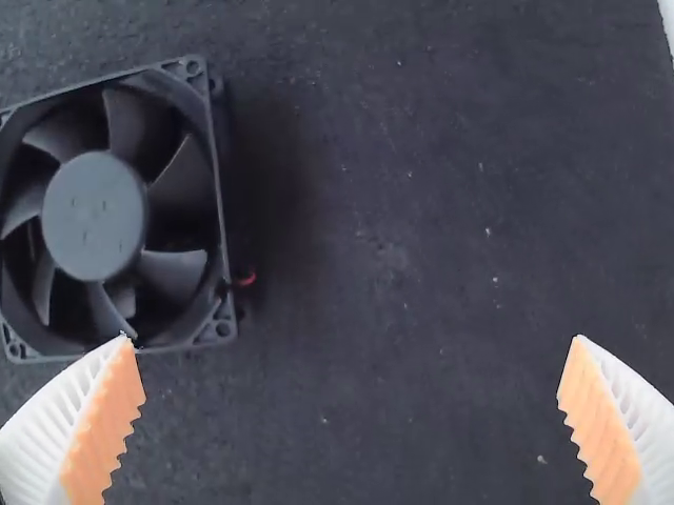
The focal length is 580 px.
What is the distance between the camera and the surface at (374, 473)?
21.7 cm.

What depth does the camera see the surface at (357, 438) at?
21.5 cm.

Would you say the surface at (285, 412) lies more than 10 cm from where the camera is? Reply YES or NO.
YES.

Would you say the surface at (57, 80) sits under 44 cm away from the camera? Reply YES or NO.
YES.

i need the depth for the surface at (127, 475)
21.6 cm.

